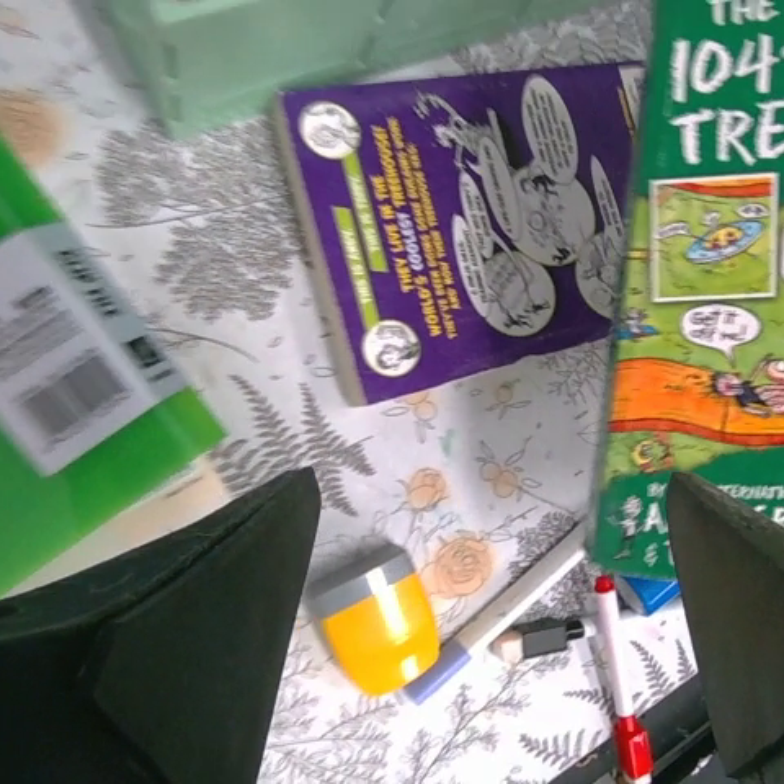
Taking leftward in the camera view as positive, is the sideways position of the red pen near [628, 734] minus that of the gripper positive or negative? -> Negative.
Is the gripper's left side, from the camera's view, the side facing the red pen near [628, 734]? -> No.
